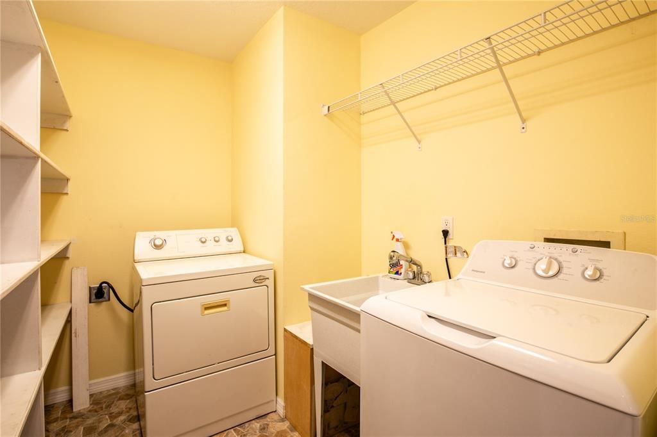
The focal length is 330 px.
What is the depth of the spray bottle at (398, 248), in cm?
186.1
